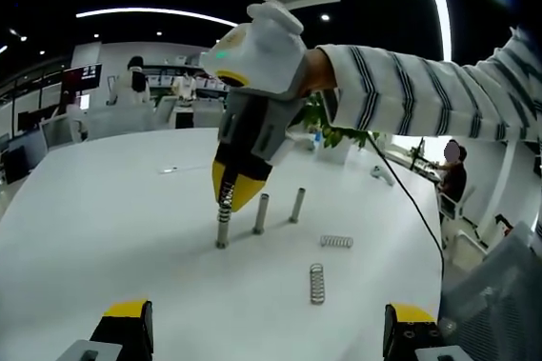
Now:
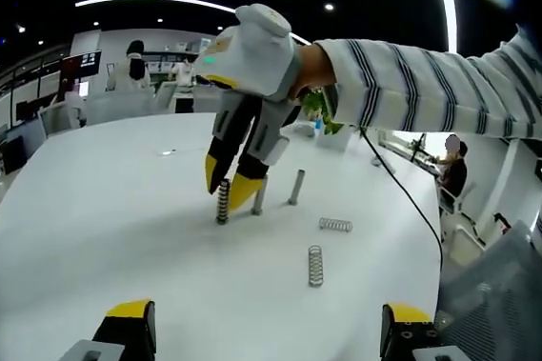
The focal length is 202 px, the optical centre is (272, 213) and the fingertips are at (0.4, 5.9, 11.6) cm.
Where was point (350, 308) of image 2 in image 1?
[350, 322]
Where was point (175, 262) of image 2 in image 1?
[177, 282]
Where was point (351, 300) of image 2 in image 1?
[352, 315]
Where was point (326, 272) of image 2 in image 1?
[327, 289]
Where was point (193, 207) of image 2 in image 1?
[194, 228]
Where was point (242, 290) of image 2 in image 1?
[244, 310]
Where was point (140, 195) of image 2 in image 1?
[142, 215]
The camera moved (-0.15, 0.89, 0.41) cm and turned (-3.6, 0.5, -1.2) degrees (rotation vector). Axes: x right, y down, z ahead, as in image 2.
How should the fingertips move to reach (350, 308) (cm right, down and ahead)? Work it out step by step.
Same point in image 1: (350, 322)
Lens distortion: too large to triangulate
Depth by eye ≈ 18.1 cm
Right of the camera ≈ 8.0 cm
Down from the camera ≈ 9.8 cm
Offset = (right, down, depth) − fingertips = (8.0, 9.8, 18.1) − (0.4, 5.9, 11.6) = (7.6, 3.9, 6.5) cm
Would the fingertips close on that exact spot? no
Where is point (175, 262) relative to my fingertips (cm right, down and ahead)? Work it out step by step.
Same point in image 1: (177, 282)
Lens distortion: too large to triangulate
Depth by eye ≈ 18.3 cm
Right of the camera ≈ -9.8 cm
Down from the camera ≈ 4.9 cm
Offset = (right, down, depth) − fingertips = (-9.8, 4.9, 18.3) − (0.4, 5.9, 11.6) = (-10.2, -1.0, 6.7) cm
Would the fingertips close on that exact spot? no
